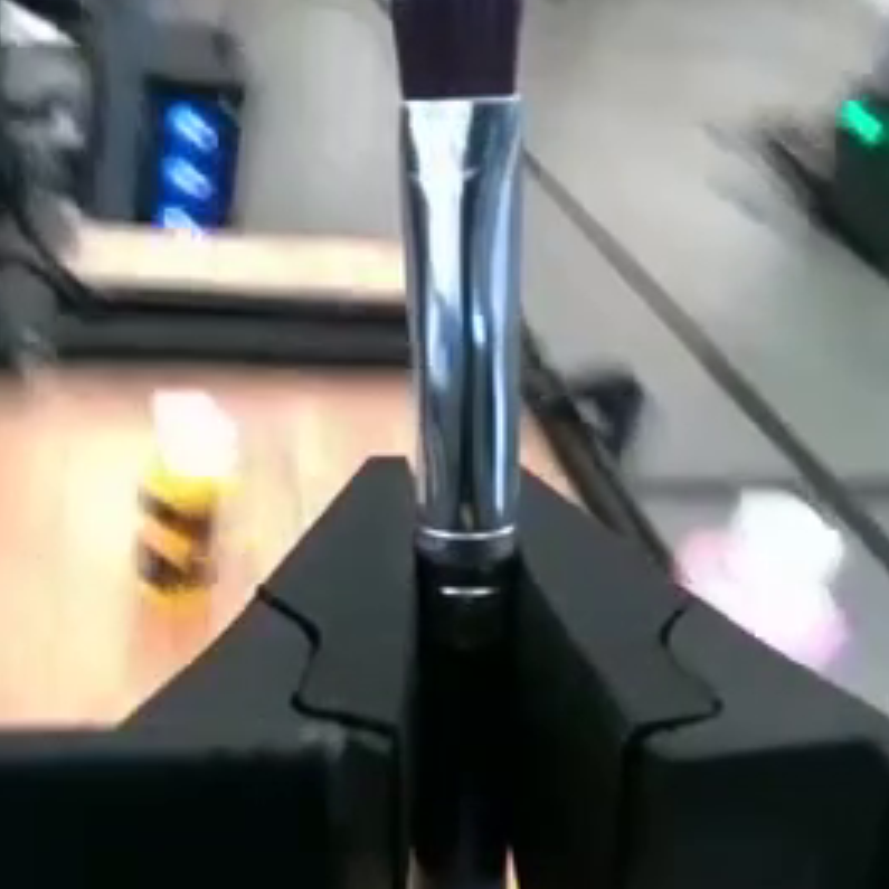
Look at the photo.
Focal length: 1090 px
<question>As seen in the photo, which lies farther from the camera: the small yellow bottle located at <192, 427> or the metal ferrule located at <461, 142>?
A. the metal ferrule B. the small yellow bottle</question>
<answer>B</answer>
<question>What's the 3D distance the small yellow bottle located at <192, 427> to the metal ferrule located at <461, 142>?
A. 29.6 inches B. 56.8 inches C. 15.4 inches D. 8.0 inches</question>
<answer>C</answer>
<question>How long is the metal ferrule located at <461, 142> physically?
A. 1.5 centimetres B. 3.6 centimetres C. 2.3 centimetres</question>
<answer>B</answer>
